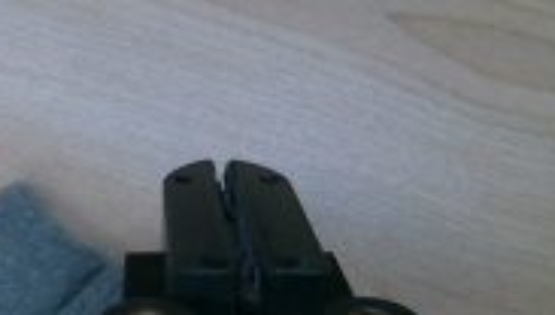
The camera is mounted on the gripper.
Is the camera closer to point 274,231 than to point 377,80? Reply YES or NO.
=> YES.
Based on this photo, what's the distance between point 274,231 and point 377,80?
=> 6.5 centimeters.
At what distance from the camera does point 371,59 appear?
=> 14.0 centimeters.
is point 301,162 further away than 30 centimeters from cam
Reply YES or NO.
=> NO.
